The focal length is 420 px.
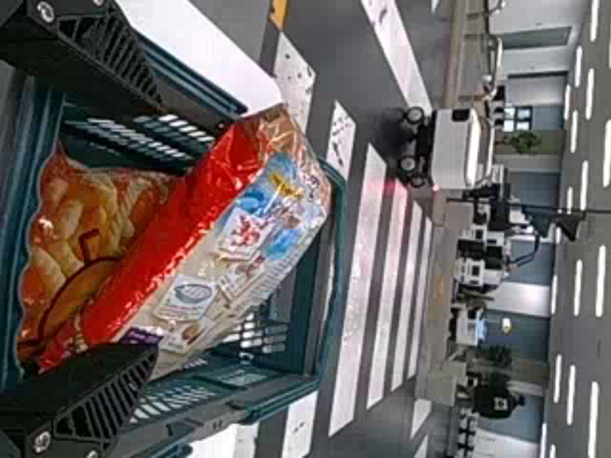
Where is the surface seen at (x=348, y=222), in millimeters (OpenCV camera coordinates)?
(312, -49, 3007)

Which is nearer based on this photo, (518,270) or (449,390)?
(449,390)

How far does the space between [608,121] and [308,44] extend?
25.514 feet

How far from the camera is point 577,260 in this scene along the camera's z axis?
922.6 centimetres

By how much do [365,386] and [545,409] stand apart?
10.371 metres

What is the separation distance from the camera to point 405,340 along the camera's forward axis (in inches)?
202.20

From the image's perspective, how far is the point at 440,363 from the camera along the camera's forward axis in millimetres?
6794

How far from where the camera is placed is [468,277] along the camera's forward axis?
8421mm

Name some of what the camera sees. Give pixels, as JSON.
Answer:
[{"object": "orange bag", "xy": [90, 205]}, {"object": "red-edged bag", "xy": [241, 239]}]

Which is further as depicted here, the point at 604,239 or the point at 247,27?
the point at 604,239

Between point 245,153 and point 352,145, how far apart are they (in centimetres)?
278.8

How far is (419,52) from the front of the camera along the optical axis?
178.82 inches

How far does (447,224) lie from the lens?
6445 mm

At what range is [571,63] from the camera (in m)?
12.382

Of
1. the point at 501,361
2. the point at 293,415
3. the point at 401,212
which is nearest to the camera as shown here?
the point at 293,415

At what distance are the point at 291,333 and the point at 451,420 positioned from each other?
507.39 inches

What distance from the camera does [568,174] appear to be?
11.161 metres

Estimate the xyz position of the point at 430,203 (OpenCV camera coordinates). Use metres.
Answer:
(1.803, -0.373, 5.936)
